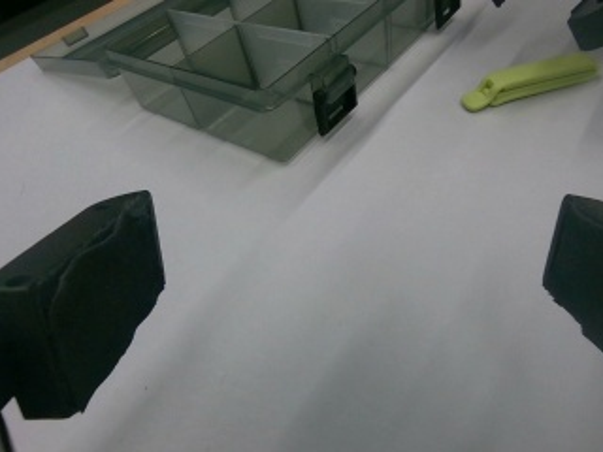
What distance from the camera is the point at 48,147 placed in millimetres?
257

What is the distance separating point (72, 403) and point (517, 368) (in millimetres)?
113

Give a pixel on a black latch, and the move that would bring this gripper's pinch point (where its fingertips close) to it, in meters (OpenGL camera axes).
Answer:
(336,93), offset (0.000, 0.068, -0.077)

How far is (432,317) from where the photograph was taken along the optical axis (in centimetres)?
13.4

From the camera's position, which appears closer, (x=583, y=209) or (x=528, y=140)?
(x=583, y=209)

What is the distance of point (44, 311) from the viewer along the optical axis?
61 mm

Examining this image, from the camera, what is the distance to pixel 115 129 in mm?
256

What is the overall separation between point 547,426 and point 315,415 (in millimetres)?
64

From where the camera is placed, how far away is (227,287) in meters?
0.16

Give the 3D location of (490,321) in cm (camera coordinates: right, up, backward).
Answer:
(6.1, -3.1, -12.9)

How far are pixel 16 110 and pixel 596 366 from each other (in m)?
0.37

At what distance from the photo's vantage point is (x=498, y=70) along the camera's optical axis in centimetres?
19.6

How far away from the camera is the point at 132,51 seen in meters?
0.25

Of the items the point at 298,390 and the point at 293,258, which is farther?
the point at 293,258

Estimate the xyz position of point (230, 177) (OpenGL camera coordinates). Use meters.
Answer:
(-0.034, 0.024, -0.202)

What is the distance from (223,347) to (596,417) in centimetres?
11.3

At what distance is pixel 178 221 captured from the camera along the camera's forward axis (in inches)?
7.49
